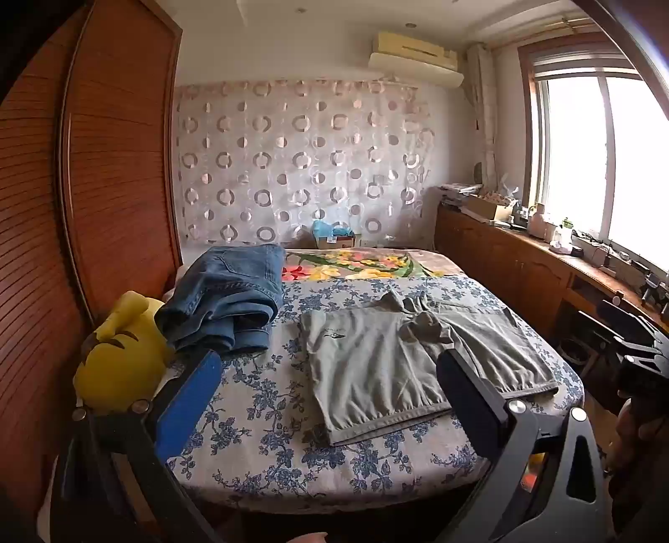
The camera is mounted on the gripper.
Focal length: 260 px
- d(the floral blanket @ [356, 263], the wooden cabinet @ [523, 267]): 1040 mm.
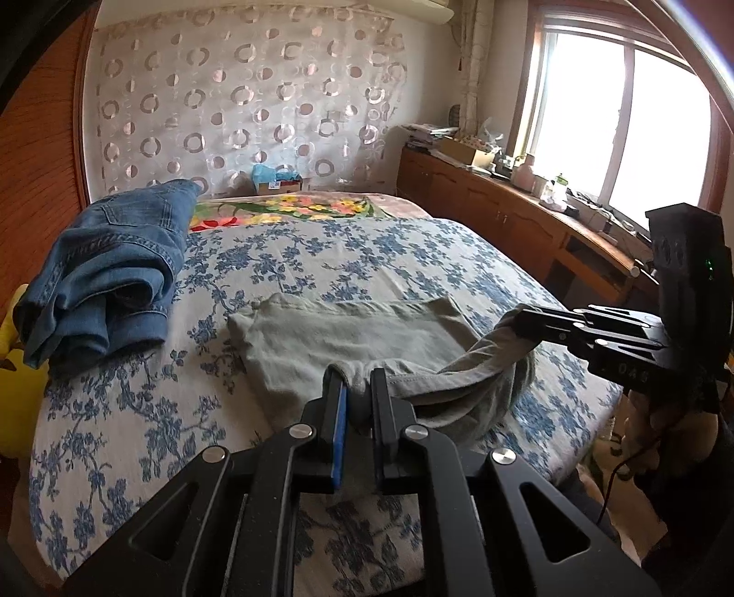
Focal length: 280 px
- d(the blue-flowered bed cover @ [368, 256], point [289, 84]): 1743 mm.
